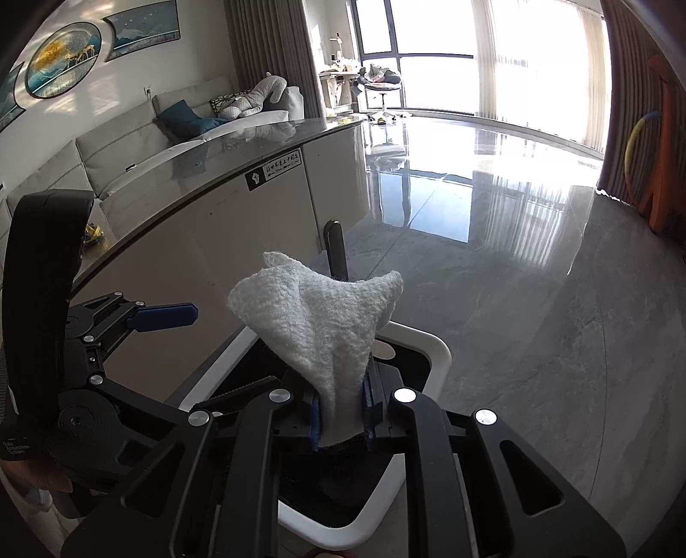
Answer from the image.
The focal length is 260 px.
Estimate the distance between the camera and the white cloth at pixel (322, 318). Answer in cm. Round it. 10
How much depth separates point (316, 131) from point (365, 93) (cm)? Round it. 259
Is point (200, 86) or is point (134, 383) the farther one from the camera? point (200, 86)
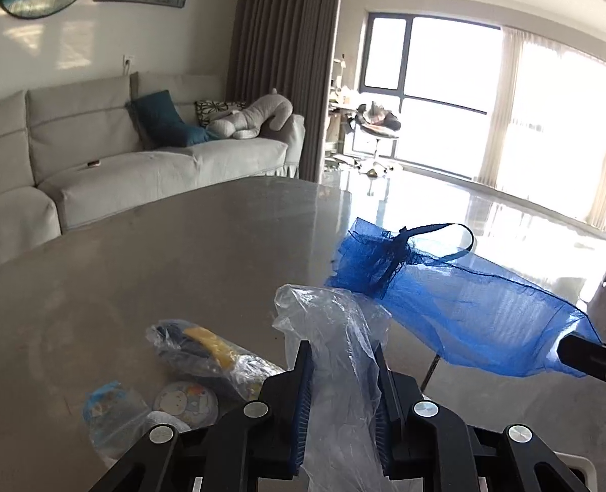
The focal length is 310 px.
Estimate the distance between the camera and the round lid at pixel (187, 402). Answer in cm. Round it. 21
How much depth separates point (596, 354) from the grey table at pixel (134, 263) (cm)? Round it. 33
Is the small wrapper at pixel (111, 409) or is point (217, 259) the farther one from the camera? point (217, 259)
